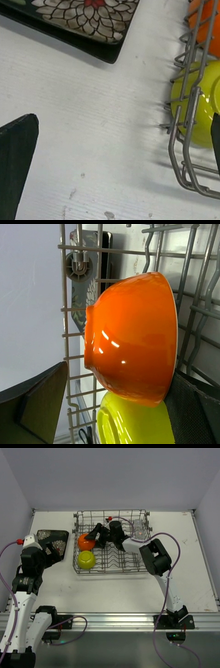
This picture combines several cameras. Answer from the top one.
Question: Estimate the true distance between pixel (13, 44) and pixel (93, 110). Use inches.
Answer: 4.6 in

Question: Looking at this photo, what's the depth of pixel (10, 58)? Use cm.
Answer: 33.8 cm

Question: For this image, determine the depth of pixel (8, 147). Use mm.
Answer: 121 mm

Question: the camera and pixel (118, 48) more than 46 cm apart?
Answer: no

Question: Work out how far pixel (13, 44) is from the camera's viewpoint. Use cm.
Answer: 34.0 cm

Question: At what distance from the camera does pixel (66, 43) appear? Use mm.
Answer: 329 mm

